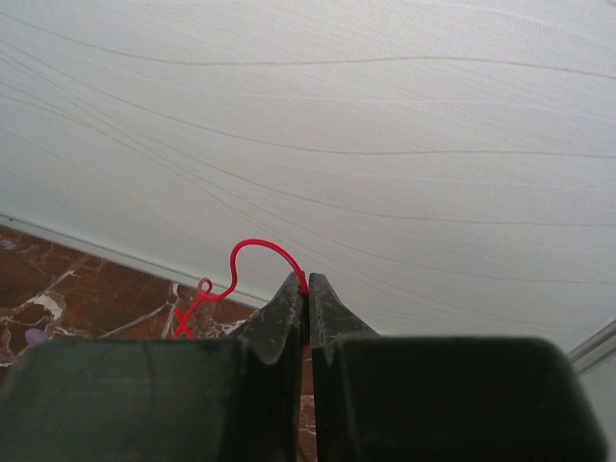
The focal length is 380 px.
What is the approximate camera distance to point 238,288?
722mm

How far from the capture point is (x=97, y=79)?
492 mm

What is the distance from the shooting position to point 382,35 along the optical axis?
38.8 cm

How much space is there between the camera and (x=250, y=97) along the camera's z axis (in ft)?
1.519

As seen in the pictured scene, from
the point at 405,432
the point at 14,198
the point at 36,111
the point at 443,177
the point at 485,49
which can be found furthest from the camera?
the point at 14,198

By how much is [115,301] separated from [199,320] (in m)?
0.149

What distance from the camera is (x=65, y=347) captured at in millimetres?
36

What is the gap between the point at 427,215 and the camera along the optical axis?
0.523m

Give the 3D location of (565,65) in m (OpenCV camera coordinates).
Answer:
(0.255, -0.168, 0.374)

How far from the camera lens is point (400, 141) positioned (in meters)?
0.459

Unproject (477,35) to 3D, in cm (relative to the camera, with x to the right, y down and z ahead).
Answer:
(16.6, -19.7, 37.1)

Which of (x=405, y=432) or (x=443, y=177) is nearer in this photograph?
(x=405, y=432)

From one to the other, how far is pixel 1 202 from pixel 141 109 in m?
0.428

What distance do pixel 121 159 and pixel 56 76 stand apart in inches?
5.22

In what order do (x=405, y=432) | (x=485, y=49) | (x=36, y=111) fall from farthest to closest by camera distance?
(x=36, y=111) → (x=485, y=49) → (x=405, y=432)

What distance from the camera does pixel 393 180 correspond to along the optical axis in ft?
1.631

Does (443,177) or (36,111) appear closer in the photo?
(443,177)

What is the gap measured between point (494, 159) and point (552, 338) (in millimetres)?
386

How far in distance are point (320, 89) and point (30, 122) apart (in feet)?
1.497

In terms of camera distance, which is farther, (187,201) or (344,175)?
(187,201)

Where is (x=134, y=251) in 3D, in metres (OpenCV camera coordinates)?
(-0.336, 0.034, 0.718)

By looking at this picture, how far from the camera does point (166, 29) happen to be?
1.412 feet
